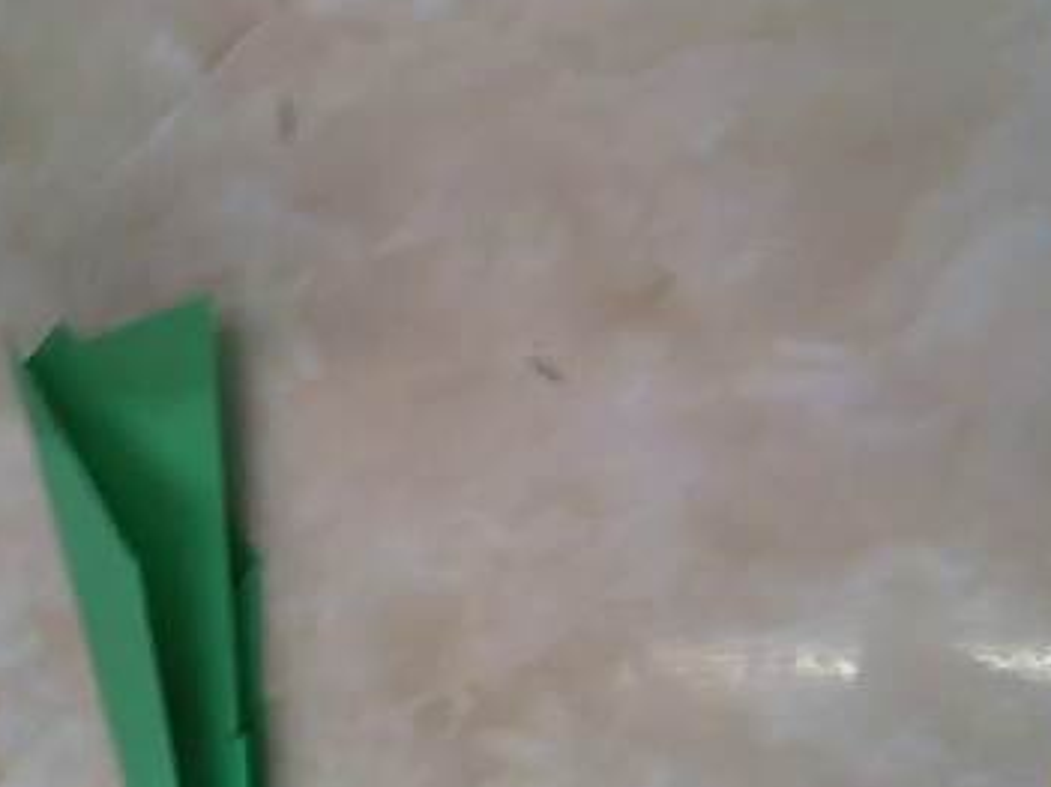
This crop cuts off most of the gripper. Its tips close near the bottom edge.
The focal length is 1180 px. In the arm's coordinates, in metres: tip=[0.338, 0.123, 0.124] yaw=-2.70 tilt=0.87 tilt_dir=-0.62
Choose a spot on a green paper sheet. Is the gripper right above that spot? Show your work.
Green paper sheet: pixel (127, 405)
Going straight down, the gripper lands at: (872, 707)
Gap right in the image ≈ -0.170 m
Gap up in the image ≈ 0.067 m
Image right, in the arm's axes = (cos(yaw), sin(yaw)) = (cos(-2.70), sin(-2.70)) = (-0.904, -0.427)
Image up, in the arm's axes = (-sin(yaw), cos(yaw)) = (0.427, -0.904)
Move = gap right × image right + gap up × image up = -0.170 × (-0.904, -0.427) + 0.067 × (0.427, -0.904) = (0.182, 0.012) m
Goal = tip + move = (0.338, 0.123) + (0.182, 0.012) = (0.520, 0.135) m
Distance to move = √(0.182² + 0.012²) = 0.182 m
Lined up (within 0.02 m)? 0.182 ≥ 0.02, so no
